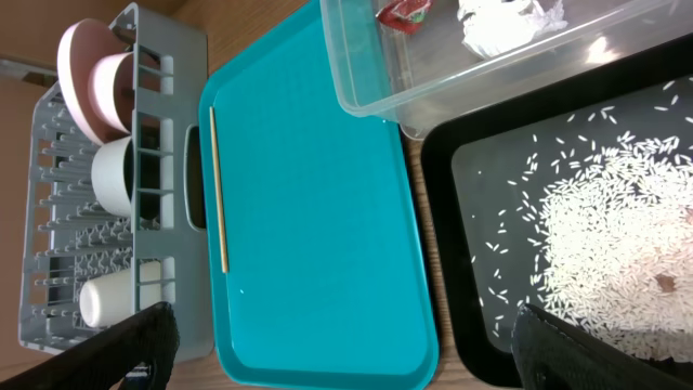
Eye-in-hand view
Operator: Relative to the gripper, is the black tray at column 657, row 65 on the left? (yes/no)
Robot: No
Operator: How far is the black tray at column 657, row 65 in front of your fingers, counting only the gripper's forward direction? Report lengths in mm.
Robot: Looks like 147 millimeters.
